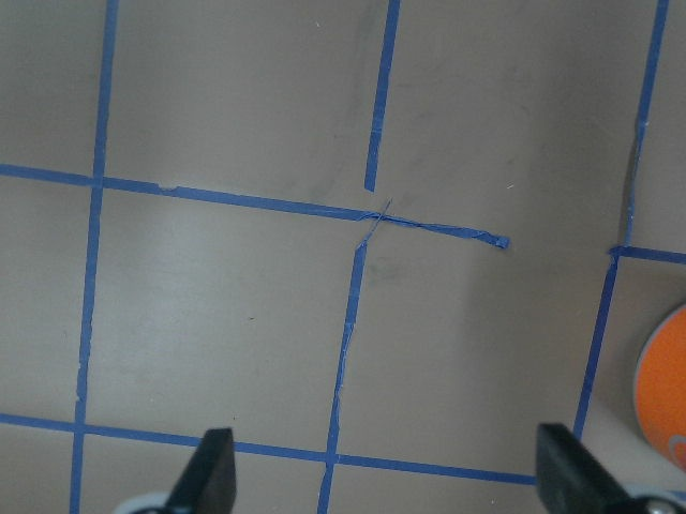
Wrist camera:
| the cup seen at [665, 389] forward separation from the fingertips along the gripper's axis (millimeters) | 264 |
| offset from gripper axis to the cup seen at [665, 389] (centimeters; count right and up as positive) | [26.3, -8.3] |
